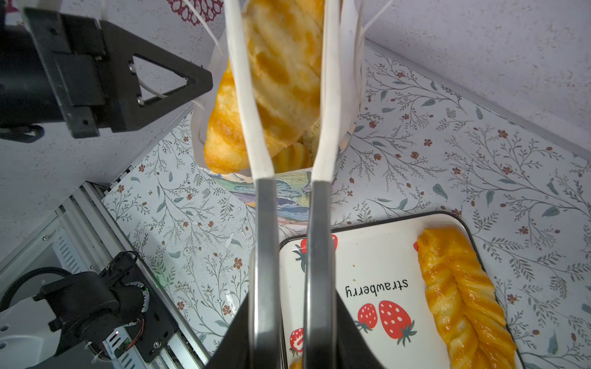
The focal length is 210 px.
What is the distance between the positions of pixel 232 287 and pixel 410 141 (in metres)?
0.456

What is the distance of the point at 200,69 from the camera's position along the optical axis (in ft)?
0.610

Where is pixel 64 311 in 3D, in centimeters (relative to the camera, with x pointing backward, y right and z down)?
(-26.4, -29.4, 15.9)

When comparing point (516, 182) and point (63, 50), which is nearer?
point (63, 50)

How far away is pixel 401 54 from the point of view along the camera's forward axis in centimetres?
53.3

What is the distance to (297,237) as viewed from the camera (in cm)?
39.3

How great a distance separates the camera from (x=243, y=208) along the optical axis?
0.439 meters

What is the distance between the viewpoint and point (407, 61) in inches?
20.26

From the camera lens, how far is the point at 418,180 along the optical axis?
0.414 m

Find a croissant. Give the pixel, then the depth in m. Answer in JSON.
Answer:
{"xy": [284, 73], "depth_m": 0.106}

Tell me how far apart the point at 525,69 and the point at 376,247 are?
431 millimetres

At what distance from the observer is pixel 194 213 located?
450 millimetres

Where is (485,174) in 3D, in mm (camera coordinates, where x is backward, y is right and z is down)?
(-402, 375, -9)

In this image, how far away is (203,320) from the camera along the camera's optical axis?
383mm

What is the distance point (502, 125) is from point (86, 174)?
0.947 metres

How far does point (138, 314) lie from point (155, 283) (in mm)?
52

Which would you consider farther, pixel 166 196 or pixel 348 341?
pixel 166 196

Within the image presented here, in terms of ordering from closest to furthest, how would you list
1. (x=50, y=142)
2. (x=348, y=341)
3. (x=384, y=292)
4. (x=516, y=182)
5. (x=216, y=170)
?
(x=348, y=341) → (x=216, y=170) → (x=384, y=292) → (x=516, y=182) → (x=50, y=142)
